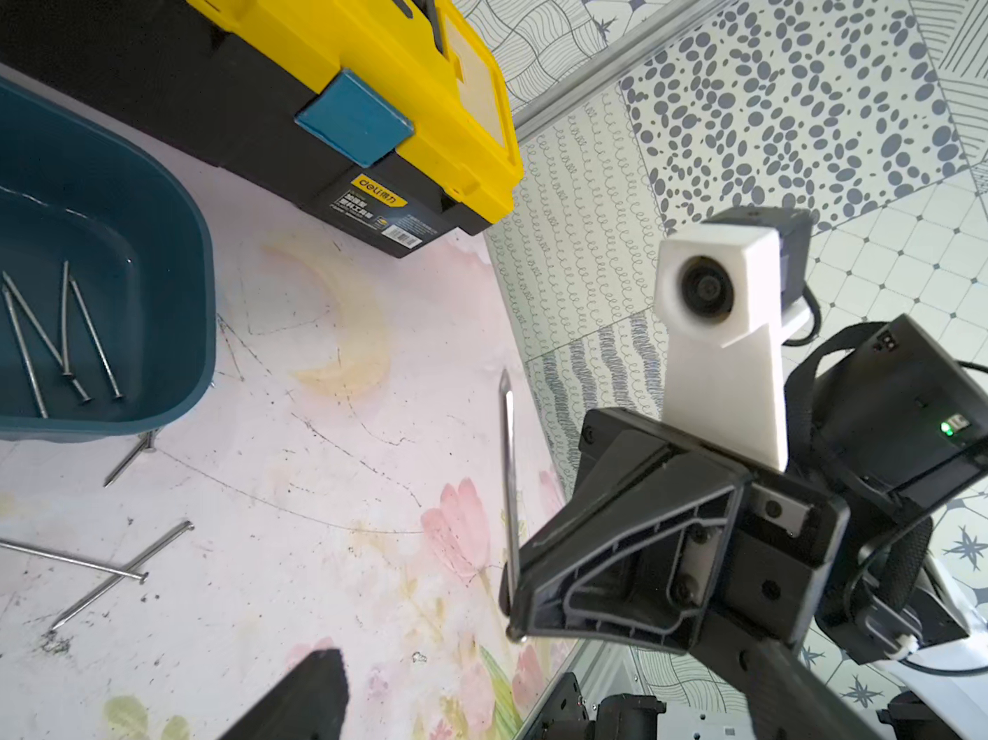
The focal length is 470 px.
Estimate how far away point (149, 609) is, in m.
0.273
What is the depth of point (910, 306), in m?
0.581
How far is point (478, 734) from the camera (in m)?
0.459
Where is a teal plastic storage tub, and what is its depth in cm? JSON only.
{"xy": [31, 190], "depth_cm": 26.9}
